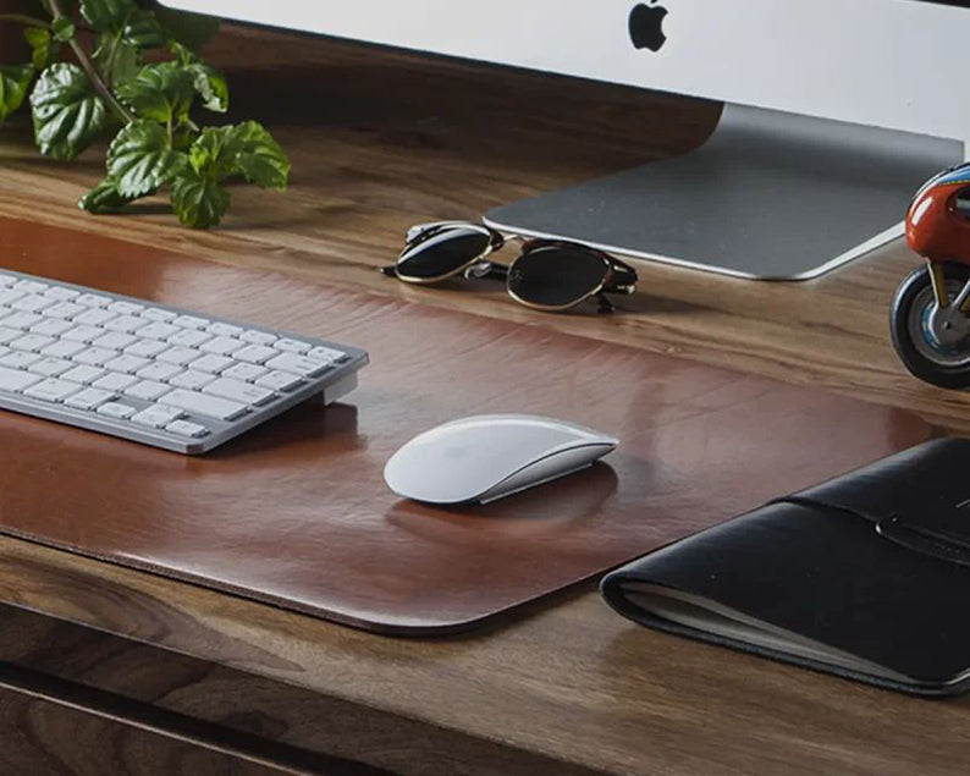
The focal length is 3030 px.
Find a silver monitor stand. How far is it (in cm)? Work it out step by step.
Pixel: (749, 197)
Endpoints: (489, 223), (962, 160)
Size in the image = √((962 − 489)² + (223 − 160)²) = 477 px
Real size ≈ 26.5 cm
Depth = focal length × real size / size in the image = 3030 × 26.5 / 477 = 168.3 cm
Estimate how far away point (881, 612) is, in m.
1.16
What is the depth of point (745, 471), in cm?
131.5
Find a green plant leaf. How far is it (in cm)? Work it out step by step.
Pixel: (66, 111)
Endpoints: (64, 62), (67, 158)
Size in the image = √((67 − 64)² + (158 − 62)²) = 96 px
Real size ≈ 5.5 cm
Depth = focal length × real size / size in the image = 3030 × 5.5 / 96 = 173.6 cm
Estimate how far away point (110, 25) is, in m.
1.78
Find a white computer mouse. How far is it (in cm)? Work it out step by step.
Pixel: (491, 458)
Endpoints: (384, 475), (613, 439)
Size in the image = √((613 − 384)² + (475 − 439)²) = 232 px
Real size ≈ 9.7 cm
Depth = focal length × real size / size in the image = 3030 × 9.7 / 232 = 126.7 cm
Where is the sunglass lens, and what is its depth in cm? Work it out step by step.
Pixel: (556, 275)
Endpoints: (508, 280), (605, 270)
Size in the image = √((605 − 508)² + (280 − 270)²) = 98 px
Real size ≈ 4.9 cm
Depth = focal length × real size / size in the image = 3030 × 4.9 / 98 = 151.5 cm
